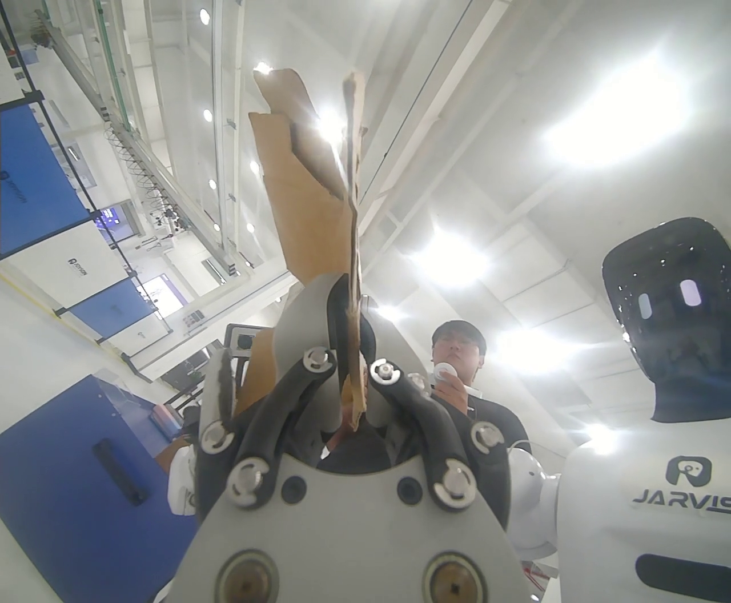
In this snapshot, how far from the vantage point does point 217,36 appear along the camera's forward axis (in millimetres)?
3254

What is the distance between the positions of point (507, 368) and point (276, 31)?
265.80 inches

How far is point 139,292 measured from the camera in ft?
14.02

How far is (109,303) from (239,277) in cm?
256.1

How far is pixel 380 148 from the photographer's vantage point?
4.66m

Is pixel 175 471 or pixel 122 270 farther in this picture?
pixel 122 270

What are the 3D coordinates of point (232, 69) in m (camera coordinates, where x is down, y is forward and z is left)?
(-3.301, 3.707, 1.760)

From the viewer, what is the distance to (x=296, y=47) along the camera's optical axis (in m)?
3.62

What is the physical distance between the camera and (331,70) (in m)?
3.78

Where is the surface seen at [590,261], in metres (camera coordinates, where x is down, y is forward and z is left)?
(-0.563, 3.721, -3.330)

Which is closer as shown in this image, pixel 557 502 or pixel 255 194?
pixel 557 502

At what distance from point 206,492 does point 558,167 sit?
4496 mm

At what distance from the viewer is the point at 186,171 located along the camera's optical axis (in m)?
5.99

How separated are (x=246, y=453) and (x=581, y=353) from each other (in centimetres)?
581.4

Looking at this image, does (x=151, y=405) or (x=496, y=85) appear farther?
(x=496, y=85)

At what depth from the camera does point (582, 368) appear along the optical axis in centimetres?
446.2

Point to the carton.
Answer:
(301, 222)

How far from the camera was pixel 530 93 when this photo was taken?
302.9 cm
